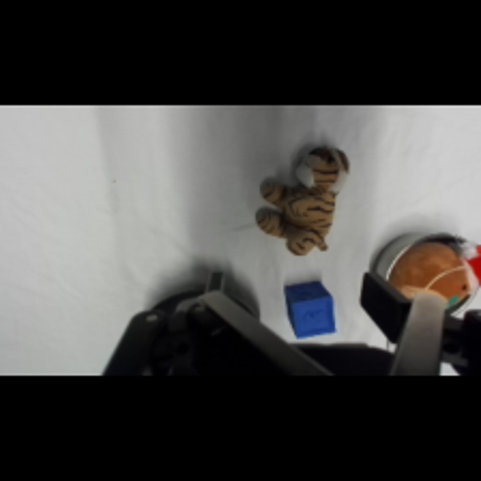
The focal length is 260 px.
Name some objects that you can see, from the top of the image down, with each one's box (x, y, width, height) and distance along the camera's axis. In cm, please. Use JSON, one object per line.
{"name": "tiger plush toy", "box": [258, 148, 92, 108], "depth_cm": 30.1}
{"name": "metal bowl", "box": [371, 232, 108, 84], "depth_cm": 35.9}
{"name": "orange plush toy", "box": [389, 243, 81, 64], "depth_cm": 31.3}
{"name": "blue cube", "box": [286, 281, 49, 58], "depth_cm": 34.7}

